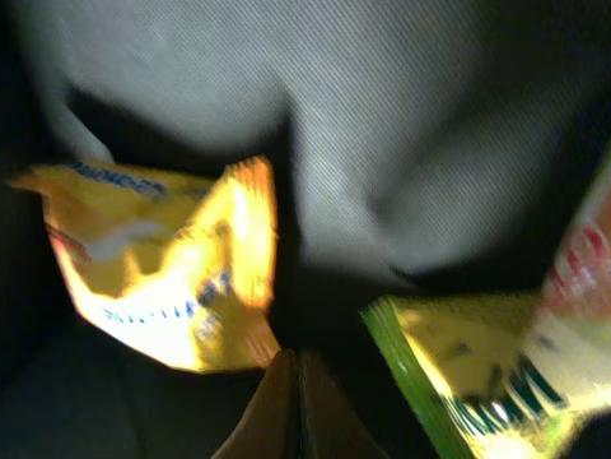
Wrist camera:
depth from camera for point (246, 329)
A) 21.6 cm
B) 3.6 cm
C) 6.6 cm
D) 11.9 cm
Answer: D
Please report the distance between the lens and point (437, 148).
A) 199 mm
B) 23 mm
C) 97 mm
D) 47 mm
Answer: C
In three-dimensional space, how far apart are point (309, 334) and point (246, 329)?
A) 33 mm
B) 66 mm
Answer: A
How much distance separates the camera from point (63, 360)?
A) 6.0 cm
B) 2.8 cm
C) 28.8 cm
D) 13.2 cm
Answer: D
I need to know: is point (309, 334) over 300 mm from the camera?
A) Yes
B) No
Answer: B
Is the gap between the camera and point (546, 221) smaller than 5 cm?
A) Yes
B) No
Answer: B
